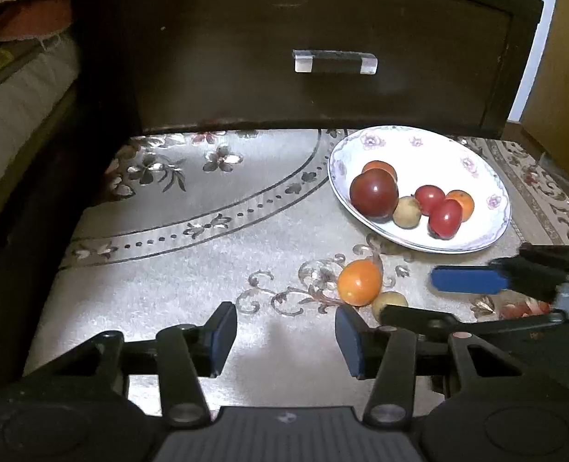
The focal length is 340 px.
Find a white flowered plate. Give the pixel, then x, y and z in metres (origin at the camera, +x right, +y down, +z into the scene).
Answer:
[486,170], at (0.211, -0.063, 0.310)

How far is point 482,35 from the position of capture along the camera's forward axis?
31.1 cm

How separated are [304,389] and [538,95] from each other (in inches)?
40.07

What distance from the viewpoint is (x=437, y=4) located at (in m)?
0.287

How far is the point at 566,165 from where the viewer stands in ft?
2.180

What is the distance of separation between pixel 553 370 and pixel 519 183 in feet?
1.114

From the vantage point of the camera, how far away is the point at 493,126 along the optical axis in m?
0.405

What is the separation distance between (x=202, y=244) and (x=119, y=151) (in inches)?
7.13

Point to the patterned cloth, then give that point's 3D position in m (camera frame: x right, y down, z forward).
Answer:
[191, 271], at (-0.071, 0.031, 0.257)

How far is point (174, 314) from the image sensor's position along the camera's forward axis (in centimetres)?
22.9

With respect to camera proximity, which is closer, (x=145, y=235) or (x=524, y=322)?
(x=524, y=322)

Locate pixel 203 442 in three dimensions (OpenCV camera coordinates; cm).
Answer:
(-1.5, 3.8, 5.2)

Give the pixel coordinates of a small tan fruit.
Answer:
(389, 302)

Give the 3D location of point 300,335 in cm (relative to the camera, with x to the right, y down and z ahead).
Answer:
(1.1, 7.0, 22.4)

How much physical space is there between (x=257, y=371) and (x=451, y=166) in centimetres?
28.6

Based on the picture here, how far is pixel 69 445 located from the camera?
4.3 centimetres

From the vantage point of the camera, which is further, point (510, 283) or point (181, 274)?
point (181, 274)

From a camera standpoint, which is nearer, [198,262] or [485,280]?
[485,280]

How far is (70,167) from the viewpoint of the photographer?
11.48 inches

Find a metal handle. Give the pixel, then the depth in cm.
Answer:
(335,61), 32.2 cm

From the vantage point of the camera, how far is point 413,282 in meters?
0.257
